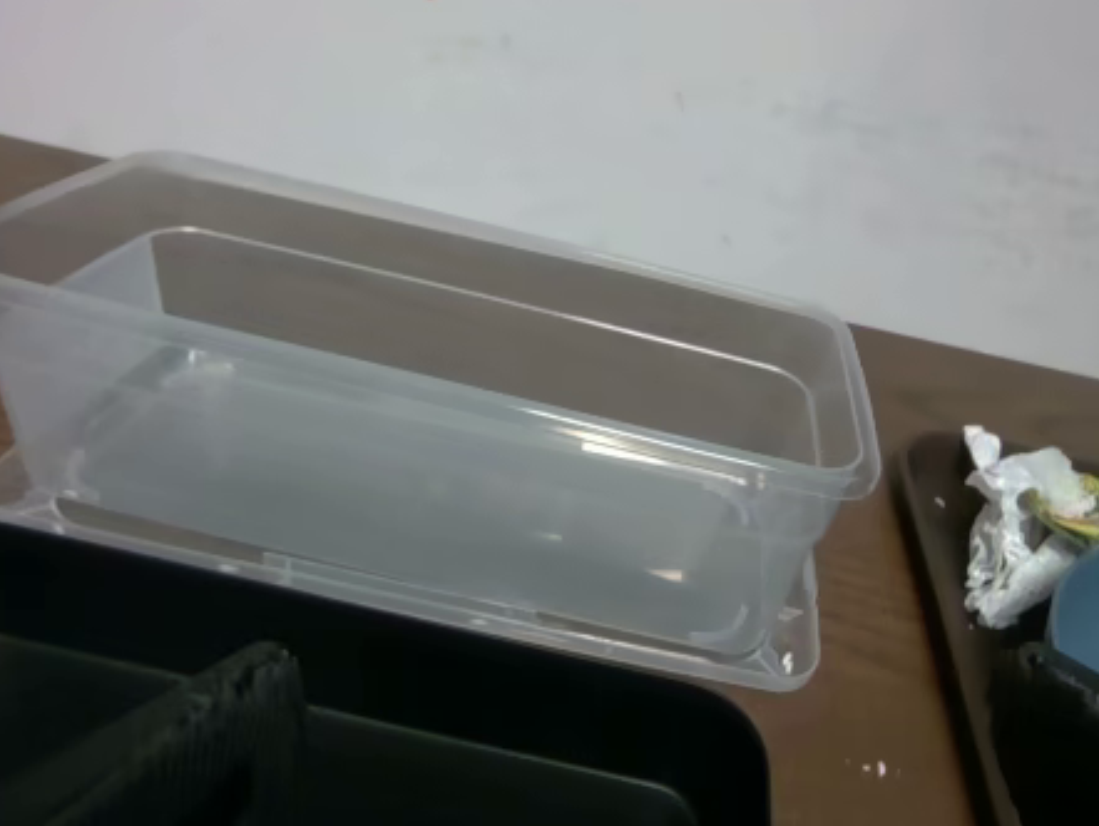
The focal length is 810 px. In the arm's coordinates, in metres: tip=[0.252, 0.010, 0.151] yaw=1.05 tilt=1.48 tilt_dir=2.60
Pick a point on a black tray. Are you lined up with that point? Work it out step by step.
Black tray: pixel (488, 740)
Spot straight below the gripper: below the picture
Gap right in the picture ≈ -0.017 m
Gap up in the picture ≈ 0.101 m
Picture right, in the arm's axes = (cos(yaw), sin(yaw)) = (cos(1.05), sin(1.05)) = (0.498, 0.867)
Picture up, in the arm's axes = (-sin(yaw), cos(yaw)) = (-0.867, 0.498)
Move = gap right × picture right + gap up × picture up = -0.017 × (0.498, 0.867) + 0.101 × (-0.867, 0.498) = (-0.096, 0.036) m
Goal = tip + move = (0.252, 0.010) + (-0.096, 0.036) = (0.156, 0.046) m
Distance to move = √((-0.096)² + 0.036²) = 0.103 m
Lined up (within 0.02 m)? 0.103 ≥ 0.02, so no
